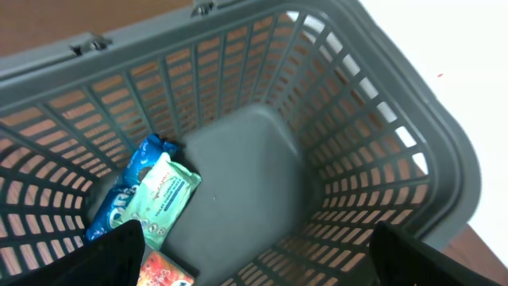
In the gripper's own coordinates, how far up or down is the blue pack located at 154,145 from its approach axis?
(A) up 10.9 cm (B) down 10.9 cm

B

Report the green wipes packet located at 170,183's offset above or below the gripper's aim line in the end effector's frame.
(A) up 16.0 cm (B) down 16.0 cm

B

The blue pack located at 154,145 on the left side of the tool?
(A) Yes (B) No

A

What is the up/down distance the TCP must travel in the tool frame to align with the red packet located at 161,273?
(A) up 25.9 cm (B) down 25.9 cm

B

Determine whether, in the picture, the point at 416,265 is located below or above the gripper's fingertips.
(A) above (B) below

B

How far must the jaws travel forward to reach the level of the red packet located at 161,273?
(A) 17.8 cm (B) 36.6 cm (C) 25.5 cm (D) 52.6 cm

A

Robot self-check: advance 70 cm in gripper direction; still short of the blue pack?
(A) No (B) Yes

A

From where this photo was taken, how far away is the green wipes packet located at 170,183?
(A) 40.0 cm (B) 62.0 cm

A

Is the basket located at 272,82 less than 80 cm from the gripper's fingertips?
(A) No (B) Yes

B

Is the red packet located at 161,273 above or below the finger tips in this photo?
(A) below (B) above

A

